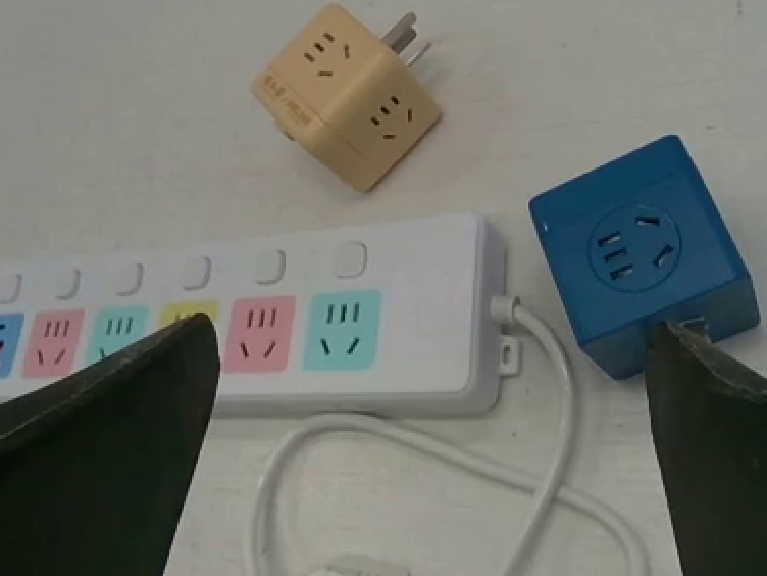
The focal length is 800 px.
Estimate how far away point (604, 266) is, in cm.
26.9
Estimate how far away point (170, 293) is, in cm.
38.0
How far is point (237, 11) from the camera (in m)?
0.478
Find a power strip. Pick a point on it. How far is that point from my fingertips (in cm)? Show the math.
Where the fingertips would meet: at (429, 340), depth ≈ 14.9 cm
Power strip: at (366, 319), depth ≈ 33.2 cm
Ahead = object depth - fingertip depth = 33.2 - 14.9 = 18.3 cm
Right of the fingertips ≈ -3.4 cm
Down from the fingertips ≈ 1.2 cm
Distance = √(ahead² + right² + down²) = √(18.3² + (-3.4)² + 1.2²) = 18.7 cm
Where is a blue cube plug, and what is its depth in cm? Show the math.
Location: (641, 254)
Edge pixels: (560, 300), (723, 224)
Apparent size = √((723 - 560)² + (300 - 224)²) = 180 px
Actual size ≈ 5.8 cm
Distance from the camera = focal length × actual size / apparent size = 800 × 5.8 / 180 = 25.8 cm
